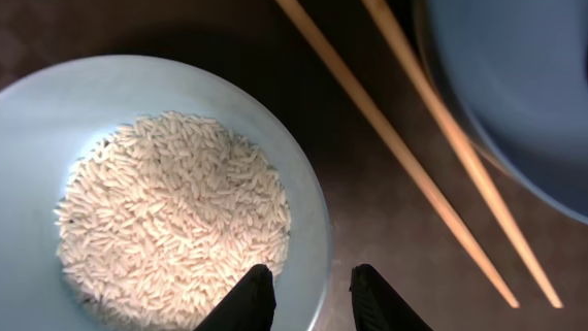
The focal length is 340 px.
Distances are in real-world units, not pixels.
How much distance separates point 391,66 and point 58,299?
157mm

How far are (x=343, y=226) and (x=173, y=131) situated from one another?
83mm

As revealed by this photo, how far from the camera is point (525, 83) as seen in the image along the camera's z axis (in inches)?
5.92

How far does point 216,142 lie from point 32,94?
0.055 meters

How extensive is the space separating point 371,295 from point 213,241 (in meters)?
0.069

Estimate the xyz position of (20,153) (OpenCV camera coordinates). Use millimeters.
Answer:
(-85, -4, 107)

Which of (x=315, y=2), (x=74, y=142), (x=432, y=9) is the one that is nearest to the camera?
(x=432, y=9)

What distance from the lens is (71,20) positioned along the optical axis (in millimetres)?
138

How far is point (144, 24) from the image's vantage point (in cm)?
14.0

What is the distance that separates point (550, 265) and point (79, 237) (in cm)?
21.3

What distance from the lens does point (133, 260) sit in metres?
0.124

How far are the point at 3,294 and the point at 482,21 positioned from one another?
207 millimetres

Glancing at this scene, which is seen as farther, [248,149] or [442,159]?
[442,159]

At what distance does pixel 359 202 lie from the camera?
15.3 cm

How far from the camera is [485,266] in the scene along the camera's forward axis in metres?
0.160

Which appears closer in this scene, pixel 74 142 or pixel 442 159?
pixel 74 142

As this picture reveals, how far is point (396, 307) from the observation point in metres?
0.068

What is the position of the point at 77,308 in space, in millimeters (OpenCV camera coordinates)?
(-78, 52, 124)

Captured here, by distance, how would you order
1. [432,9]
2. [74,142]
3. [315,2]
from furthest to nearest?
[315,2] → [74,142] → [432,9]

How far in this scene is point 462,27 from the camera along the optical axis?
14.5cm

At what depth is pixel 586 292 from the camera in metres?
0.166

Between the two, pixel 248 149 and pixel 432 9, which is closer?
pixel 432 9

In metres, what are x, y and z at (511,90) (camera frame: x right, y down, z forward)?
(0.101, -0.035, 0.150)
